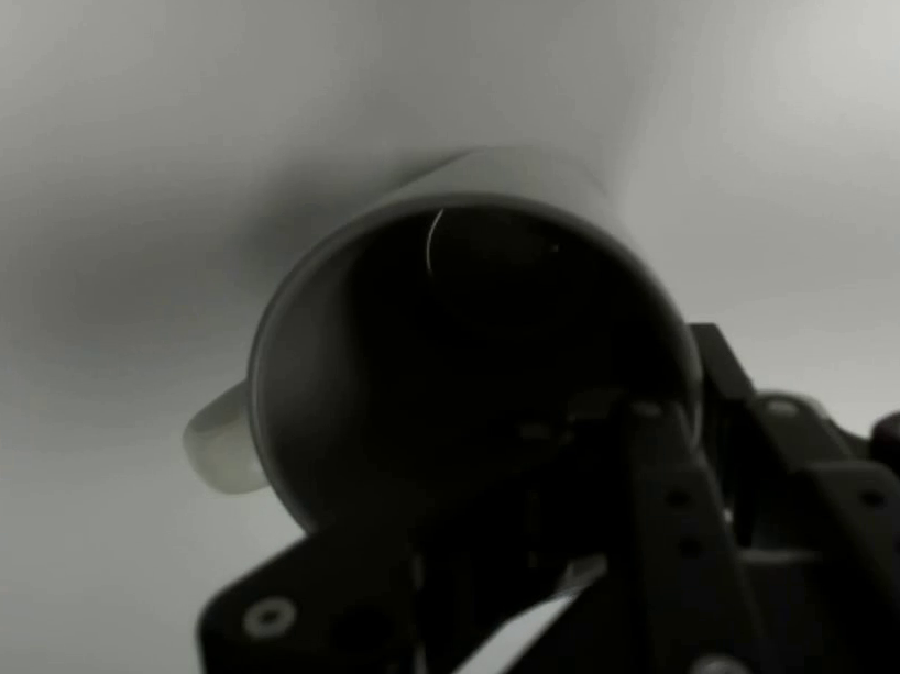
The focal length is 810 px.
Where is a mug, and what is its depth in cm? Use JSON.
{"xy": [475, 312], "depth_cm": 26.9}
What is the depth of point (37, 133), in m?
0.25
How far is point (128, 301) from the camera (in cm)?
26.4
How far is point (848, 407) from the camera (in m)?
0.28
